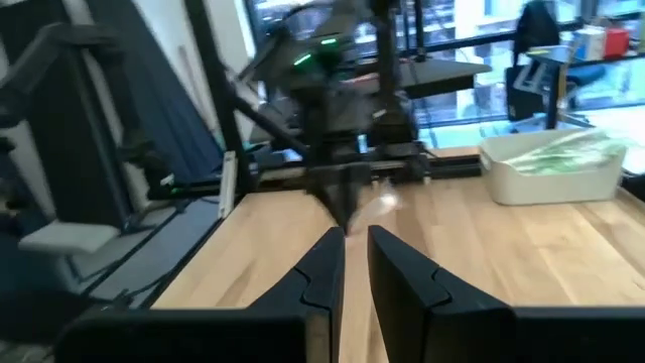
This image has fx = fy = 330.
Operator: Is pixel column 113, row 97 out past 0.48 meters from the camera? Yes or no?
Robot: yes
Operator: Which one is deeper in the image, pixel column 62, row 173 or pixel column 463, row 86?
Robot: pixel column 62, row 173
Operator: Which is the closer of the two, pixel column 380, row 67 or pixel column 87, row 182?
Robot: pixel column 380, row 67
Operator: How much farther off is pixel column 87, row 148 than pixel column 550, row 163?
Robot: around 1.808 meters
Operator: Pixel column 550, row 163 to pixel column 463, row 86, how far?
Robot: around 0.572 meters
